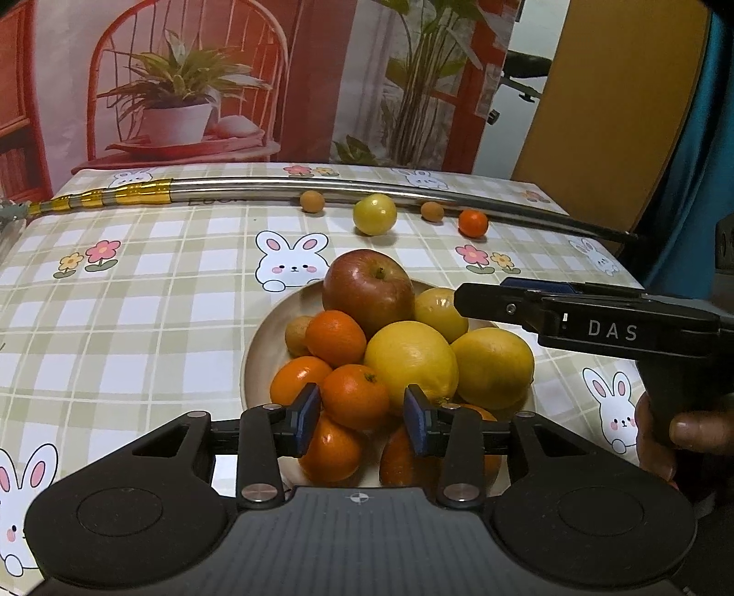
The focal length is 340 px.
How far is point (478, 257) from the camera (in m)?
0.39
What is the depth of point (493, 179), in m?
0.64
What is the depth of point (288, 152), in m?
0.69
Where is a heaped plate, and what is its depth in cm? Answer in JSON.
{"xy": [262, 349], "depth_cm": 22.1}
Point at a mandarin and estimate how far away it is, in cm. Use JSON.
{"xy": [354, 397], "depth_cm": 14.4}
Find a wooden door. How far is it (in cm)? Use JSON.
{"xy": [610, 115], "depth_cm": 48.3}
